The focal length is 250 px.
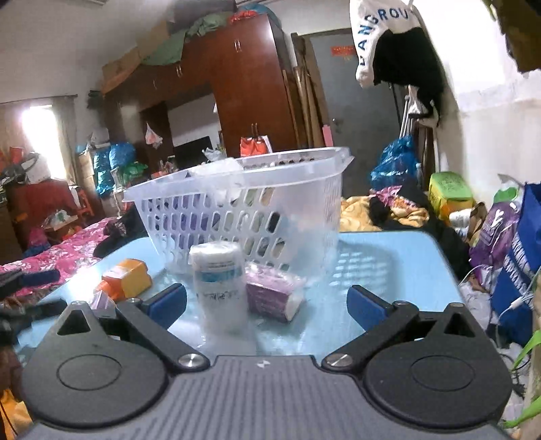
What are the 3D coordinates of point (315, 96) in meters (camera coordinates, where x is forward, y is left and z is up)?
(2.513, -0.534, 1.449)

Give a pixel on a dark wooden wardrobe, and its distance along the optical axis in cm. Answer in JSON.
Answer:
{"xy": [243, 85], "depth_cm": 229.7}

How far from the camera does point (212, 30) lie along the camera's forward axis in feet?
6.976

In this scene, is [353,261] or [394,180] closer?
[353,261]

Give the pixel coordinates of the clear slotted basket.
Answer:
(243, 203)

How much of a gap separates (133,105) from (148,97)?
319 mm

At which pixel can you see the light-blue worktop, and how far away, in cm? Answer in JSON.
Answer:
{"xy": [389, 264], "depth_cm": 26.7}

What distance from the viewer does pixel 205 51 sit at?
7.398 ft

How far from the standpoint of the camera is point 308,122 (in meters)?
2.548

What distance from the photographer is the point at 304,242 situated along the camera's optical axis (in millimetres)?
239

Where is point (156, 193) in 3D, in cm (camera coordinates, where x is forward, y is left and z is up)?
(26.5, 12.6, 3.8)

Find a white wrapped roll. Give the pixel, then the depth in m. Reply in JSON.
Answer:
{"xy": [220, 288], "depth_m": 0.185}

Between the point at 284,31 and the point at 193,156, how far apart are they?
1.974 metres

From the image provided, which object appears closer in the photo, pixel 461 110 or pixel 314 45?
pixel 461 110

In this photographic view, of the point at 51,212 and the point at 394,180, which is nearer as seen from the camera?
the point at 394,180

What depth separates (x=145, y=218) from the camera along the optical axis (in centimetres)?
31.6

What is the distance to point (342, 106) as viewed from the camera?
92.98 inches

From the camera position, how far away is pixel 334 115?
2422 millimetres

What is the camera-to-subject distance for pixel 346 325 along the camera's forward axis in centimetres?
19.5

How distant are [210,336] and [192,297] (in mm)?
95

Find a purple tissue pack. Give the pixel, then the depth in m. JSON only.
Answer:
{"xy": [274, 294], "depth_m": 0.207}

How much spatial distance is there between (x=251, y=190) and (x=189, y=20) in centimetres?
332.6
